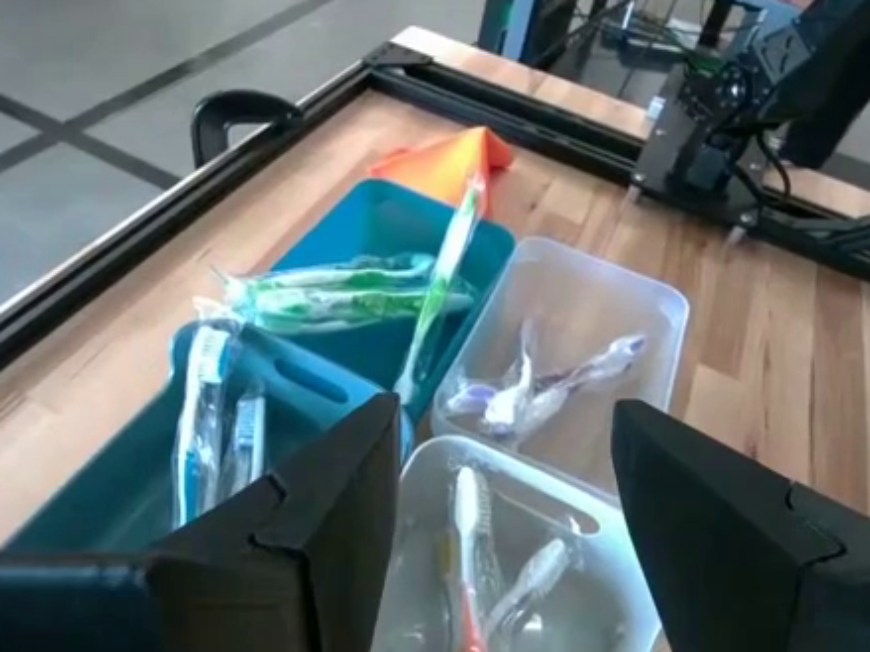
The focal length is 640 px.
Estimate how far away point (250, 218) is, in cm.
52.9
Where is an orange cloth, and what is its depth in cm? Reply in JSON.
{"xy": [431, 169], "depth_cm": 52.4}
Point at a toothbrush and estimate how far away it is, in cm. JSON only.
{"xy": [545, 567], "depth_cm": 31.8}
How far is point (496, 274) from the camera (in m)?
0.442
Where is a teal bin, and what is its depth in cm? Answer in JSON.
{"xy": [387, 220], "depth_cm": 49.8}
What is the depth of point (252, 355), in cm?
35.3
